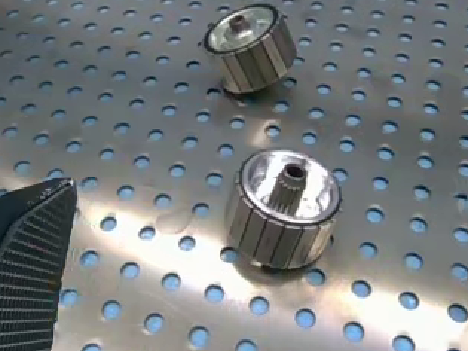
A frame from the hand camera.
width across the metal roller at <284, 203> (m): 0.035
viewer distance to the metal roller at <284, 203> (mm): 198
